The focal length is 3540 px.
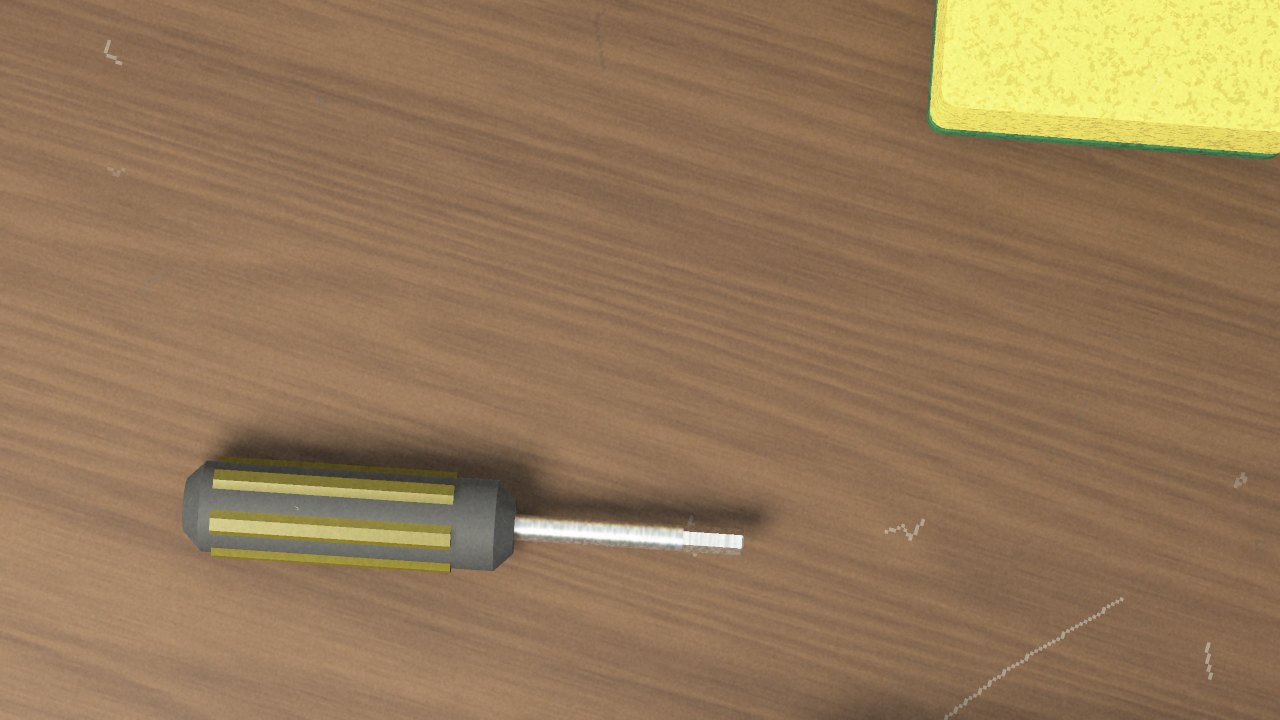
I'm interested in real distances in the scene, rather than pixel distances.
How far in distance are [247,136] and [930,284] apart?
11.8 centimetres

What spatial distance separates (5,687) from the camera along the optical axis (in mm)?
590

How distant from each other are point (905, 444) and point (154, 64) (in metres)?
0.14

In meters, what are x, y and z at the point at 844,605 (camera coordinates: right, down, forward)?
(0.034, 0.041, 0.590)

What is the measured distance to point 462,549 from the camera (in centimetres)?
57.7

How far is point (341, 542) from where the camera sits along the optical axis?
577 millimetres

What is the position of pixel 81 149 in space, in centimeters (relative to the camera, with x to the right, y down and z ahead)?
(-9.4, -3.6, 59.7)

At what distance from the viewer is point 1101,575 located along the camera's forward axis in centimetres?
59.1

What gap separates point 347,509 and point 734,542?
0.06 m

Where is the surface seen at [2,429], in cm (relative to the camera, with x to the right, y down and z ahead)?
(-10.7, 1.2, 59.3)

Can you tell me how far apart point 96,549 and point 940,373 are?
14.4 centimetres

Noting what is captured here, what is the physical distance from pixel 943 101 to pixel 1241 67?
48 millimetres

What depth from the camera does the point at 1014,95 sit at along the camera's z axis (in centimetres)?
56.4

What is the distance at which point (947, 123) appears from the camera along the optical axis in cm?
58.4

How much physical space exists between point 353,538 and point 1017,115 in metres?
0.13

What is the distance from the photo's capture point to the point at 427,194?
59.6 cm

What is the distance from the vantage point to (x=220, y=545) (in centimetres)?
57.9

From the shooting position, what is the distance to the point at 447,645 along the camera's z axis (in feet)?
1.94
